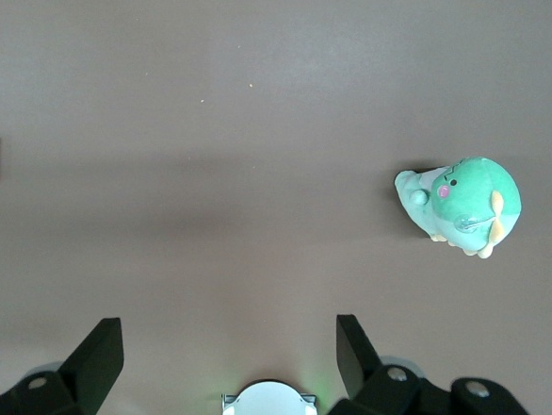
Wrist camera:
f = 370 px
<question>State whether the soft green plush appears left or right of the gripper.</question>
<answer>Right</answer>
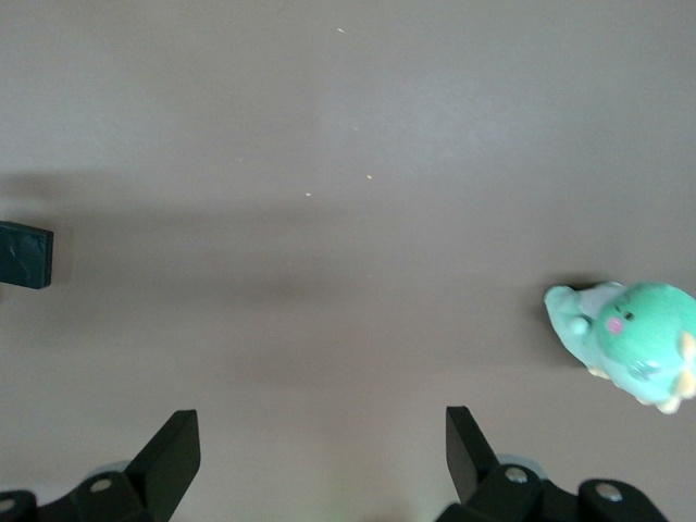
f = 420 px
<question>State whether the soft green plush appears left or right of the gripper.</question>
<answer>Right</answer>
